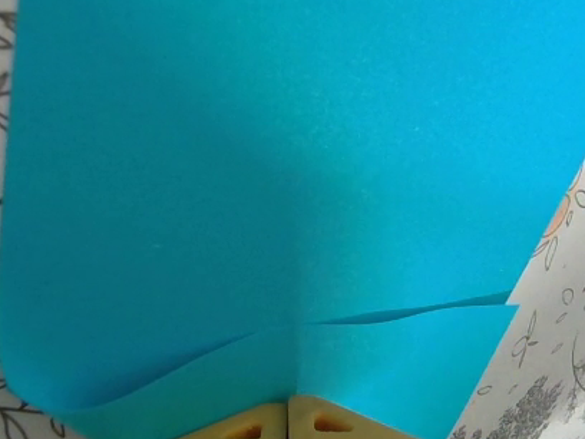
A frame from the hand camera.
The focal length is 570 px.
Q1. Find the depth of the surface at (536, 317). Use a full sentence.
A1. The depth of the surface at (536, 317) is 15.0 centimeters.

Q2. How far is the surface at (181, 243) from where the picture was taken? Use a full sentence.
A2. Seen from the camera, the surface at (181, 243) lies at a depth of 6.6 centimeters.

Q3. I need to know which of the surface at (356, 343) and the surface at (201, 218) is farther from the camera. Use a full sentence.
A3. Given the surface at (356, 343) and the surface at (201, 218), the farther one from the lens is the surface at (356, 343).

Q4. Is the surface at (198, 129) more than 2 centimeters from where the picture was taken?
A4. yes

